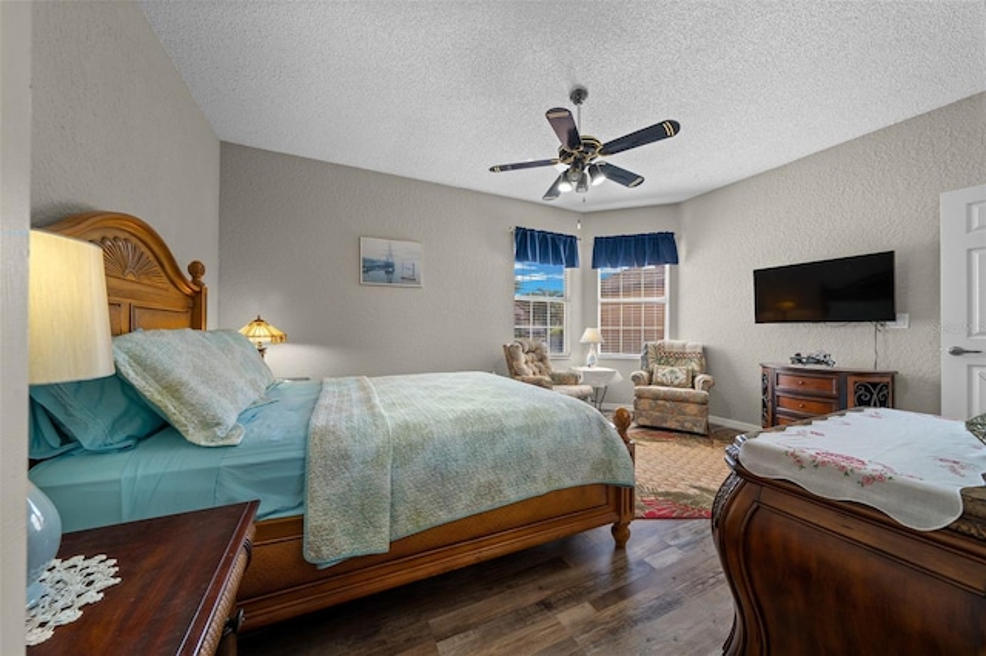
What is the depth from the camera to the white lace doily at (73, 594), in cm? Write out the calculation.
Edges: (25, 637), (116, 559)
Physical size across the line of sight ≈ 20.7 cm
Size in pixels = √((116 − 25)² + (637 − 559)²) = 120 px
Focal length ≈ 360 px
Distance from the camera = focal length × physical size / size in pixels = 360 × 20.7 / 120 = 62.1 cm
